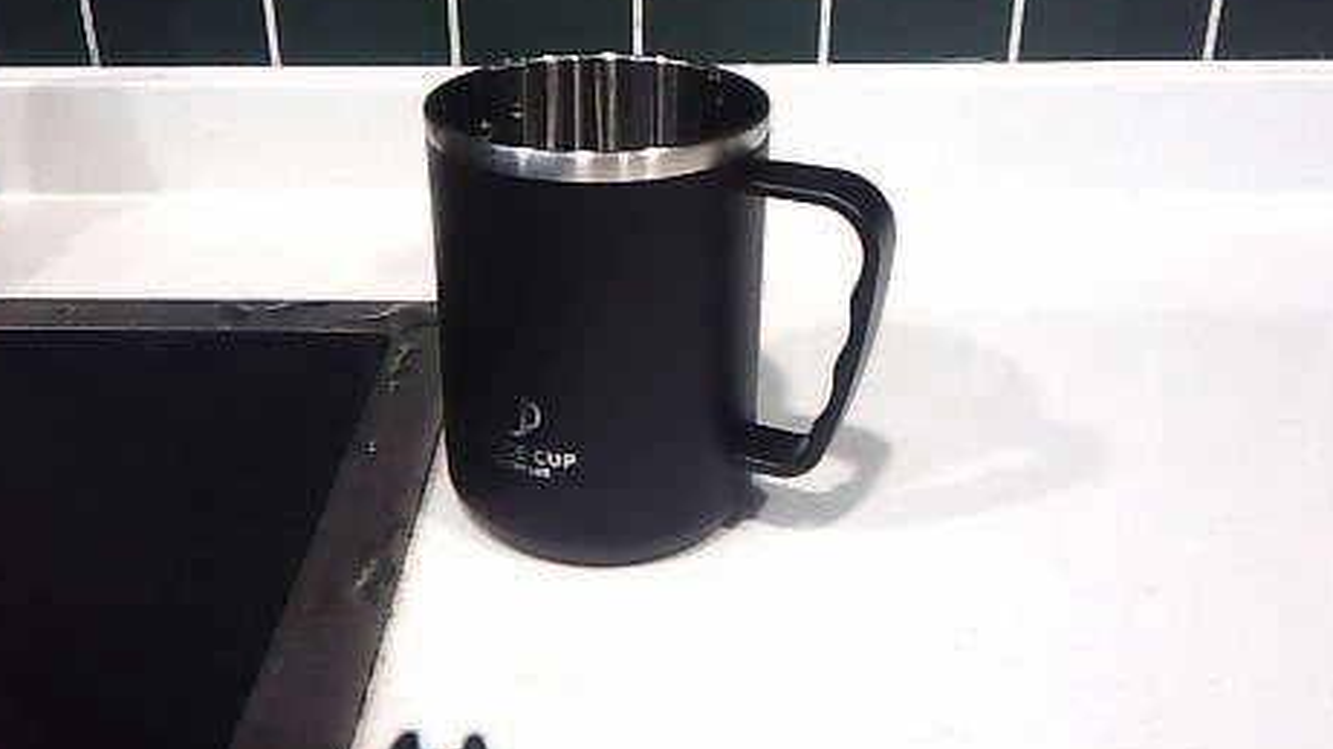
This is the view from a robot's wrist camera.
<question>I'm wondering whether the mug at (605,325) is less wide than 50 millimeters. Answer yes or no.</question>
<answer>no</answer>
